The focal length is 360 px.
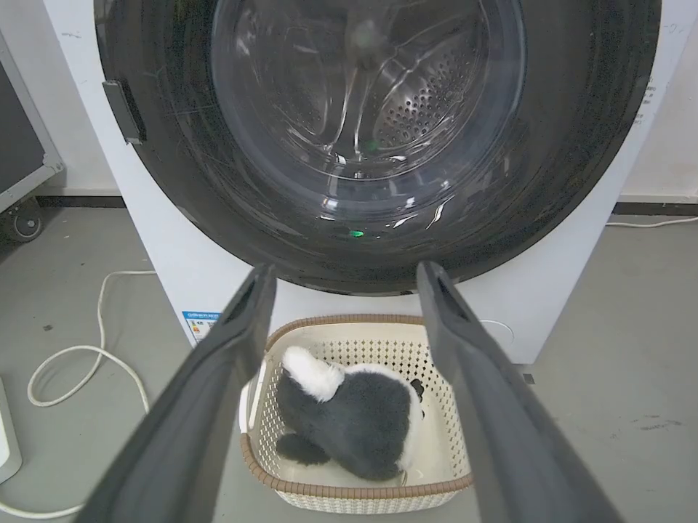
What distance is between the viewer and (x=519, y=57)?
13.01 inches

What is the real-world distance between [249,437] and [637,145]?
539 millimetres

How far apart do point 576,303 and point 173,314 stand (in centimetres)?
87.3

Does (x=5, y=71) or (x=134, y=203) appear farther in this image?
(x=5, y=71)

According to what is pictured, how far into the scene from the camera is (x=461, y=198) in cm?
39.8

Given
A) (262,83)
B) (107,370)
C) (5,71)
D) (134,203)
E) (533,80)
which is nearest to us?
(533,80)

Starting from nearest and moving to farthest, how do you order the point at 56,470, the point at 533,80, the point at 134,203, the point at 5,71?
the point at 533,80
the point at 134,203
the point at 56,470
the point at 5,71

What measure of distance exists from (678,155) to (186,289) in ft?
3.97

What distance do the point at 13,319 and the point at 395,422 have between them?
0.89 meters

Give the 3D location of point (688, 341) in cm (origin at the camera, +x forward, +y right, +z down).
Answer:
(66.6, 67.0, 16.0)

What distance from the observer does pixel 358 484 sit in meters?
0.47

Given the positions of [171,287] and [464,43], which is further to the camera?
[171,287]

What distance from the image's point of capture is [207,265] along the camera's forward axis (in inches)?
20.18

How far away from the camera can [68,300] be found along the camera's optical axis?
828mm

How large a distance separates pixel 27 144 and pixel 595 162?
1289 mm

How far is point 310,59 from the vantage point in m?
0.37

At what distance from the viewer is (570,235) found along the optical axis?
0.43 meters

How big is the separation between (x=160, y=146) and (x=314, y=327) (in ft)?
1.04

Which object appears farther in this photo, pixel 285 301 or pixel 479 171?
pixel 285 301

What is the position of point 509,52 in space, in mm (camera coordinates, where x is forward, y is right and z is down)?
(332, 155, -203)

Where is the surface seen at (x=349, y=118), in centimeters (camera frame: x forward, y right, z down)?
(40.9, 0.0, -16.6)

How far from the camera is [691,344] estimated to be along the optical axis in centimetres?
66.1

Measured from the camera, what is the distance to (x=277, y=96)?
38.9cm
